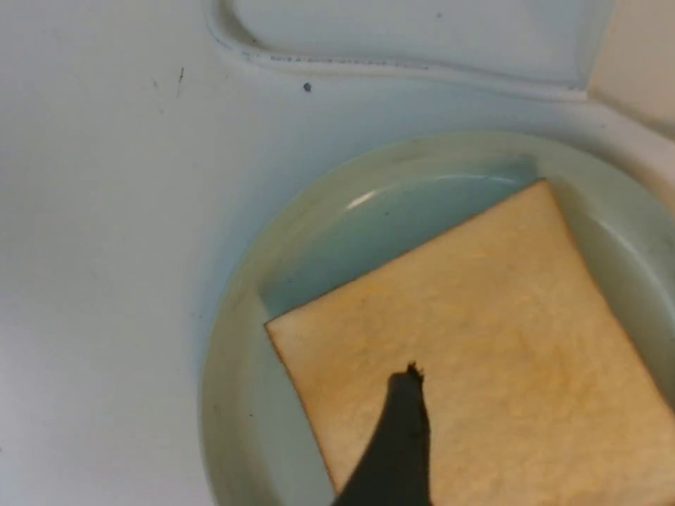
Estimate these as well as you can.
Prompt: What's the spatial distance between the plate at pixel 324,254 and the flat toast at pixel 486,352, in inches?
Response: 3.2 inches

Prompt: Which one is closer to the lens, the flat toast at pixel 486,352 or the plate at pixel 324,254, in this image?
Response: the flat toast

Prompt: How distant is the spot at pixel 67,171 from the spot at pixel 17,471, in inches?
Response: 5.3 inches

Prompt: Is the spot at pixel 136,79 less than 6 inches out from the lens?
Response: no

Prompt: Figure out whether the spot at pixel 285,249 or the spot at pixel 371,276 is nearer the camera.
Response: the spot at pixel 371,276

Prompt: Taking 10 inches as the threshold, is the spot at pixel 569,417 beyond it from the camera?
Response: no

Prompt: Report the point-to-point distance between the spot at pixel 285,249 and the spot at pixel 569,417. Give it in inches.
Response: 4.9 inches

